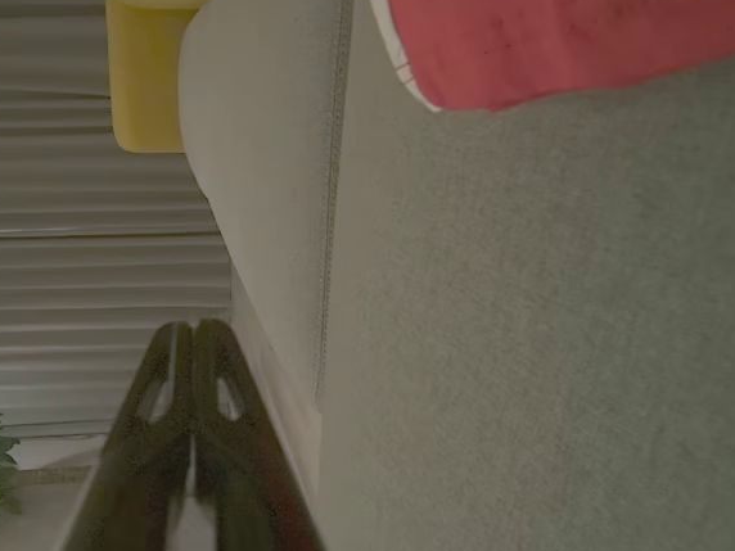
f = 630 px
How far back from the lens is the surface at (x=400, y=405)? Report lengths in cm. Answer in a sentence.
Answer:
The z-distance from the camera to the surface at (x=400, y=405) is 30.0 cm.
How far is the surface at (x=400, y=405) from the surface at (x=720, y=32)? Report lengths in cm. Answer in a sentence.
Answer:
The distance separating the surface at (x=400, y=405) and the surface at (x=720, y=32) is roughly 20.9 cm.
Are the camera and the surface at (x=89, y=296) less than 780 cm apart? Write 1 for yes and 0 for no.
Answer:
1
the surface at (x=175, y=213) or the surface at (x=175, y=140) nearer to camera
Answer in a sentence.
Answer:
Between the surface at (x=175, y=213) and the surface at (x=175, y=140), the one closer to the camera is the surface at (x=175, y=140).
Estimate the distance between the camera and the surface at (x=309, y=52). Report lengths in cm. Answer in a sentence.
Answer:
The camera is separated from the surface at (x=309, y=52) by 58.9 cm.
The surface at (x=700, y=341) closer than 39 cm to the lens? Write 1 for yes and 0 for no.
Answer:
1
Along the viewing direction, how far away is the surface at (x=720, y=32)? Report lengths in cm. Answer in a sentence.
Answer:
Measured from the camera, the surface at (x=720, y=32) is 12.1 cm away.
